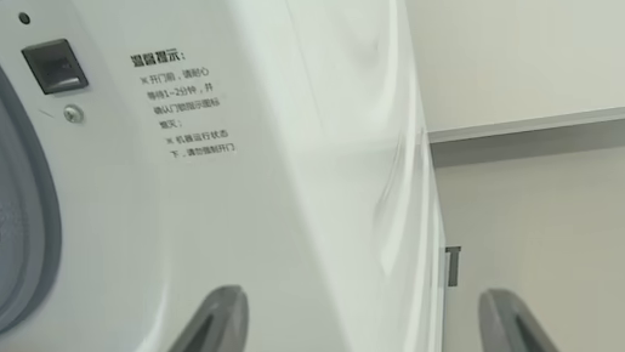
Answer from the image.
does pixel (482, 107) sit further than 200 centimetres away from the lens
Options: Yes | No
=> No
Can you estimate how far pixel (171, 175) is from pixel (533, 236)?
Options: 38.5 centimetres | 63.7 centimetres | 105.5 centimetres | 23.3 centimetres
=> 63.7 centimetres
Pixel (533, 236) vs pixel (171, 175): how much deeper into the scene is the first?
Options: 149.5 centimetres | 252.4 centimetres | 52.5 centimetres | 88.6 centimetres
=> 52.5 centimetres
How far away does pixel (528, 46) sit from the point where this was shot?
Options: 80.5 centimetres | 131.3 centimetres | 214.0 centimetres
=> 80.5 centimetres
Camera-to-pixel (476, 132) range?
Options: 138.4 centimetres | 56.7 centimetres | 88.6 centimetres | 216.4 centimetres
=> 88.6 centimetres
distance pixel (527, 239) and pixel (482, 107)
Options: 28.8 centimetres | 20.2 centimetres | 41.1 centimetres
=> 20.2 centimetres
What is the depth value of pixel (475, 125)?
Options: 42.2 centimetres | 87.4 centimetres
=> 87.4 centimetres
